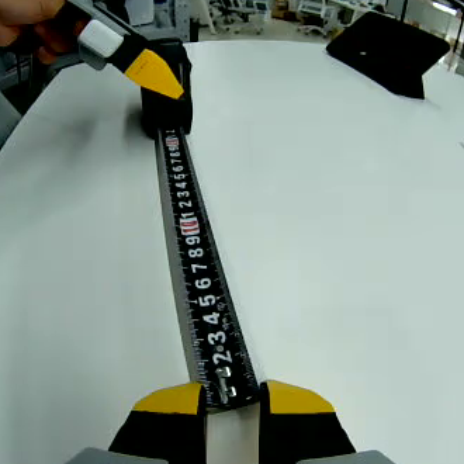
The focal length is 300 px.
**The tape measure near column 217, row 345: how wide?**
2.7 cm.

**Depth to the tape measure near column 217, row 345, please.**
12.2 cm.

